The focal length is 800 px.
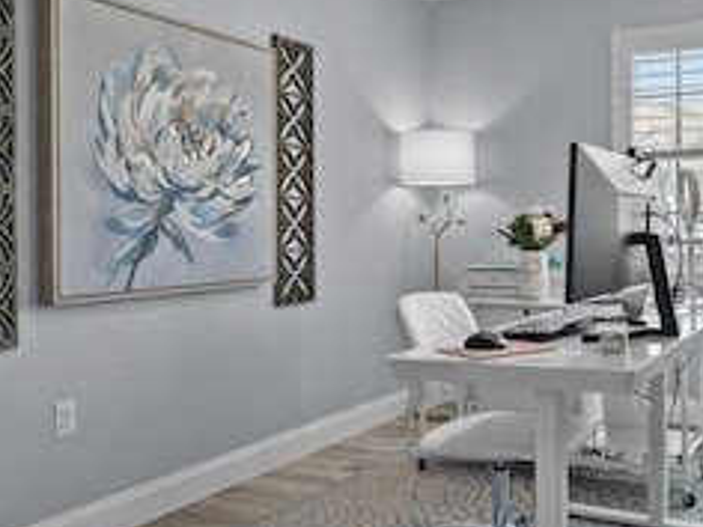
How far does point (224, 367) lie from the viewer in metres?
3.64

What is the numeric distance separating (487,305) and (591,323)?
6.07 feet

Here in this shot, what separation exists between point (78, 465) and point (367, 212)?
200 centimetres

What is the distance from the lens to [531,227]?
3.95 metres

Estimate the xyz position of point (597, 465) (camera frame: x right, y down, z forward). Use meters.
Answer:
(1.10, 0.89, 3.43)

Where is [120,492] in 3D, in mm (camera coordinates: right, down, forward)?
(-799, 830, 3247)

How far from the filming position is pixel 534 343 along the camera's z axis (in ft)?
7.03

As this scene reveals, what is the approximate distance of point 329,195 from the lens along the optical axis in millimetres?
4208

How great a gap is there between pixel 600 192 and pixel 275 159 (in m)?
2.04

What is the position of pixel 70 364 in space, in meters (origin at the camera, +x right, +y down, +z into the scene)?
(-0.93, 0.33, 3.06)

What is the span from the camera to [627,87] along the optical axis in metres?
4.22

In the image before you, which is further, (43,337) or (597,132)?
(597,132)

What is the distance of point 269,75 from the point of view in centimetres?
374

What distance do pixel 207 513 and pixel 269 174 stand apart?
1.45 m

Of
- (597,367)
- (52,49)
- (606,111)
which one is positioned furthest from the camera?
(606,111)

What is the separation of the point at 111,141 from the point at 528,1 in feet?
8.60

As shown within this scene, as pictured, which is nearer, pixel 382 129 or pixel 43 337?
pixel 43 337

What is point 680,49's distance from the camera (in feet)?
13.2

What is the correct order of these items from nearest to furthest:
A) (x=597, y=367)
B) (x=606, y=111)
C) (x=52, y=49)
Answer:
(x=597, y=367) → (x=52, y=49) → (x=606, y=111)

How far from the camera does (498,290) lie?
4.31 metres

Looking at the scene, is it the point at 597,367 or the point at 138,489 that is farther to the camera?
the point at 138,489

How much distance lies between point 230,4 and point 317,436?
6.81 feet

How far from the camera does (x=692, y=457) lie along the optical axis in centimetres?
335
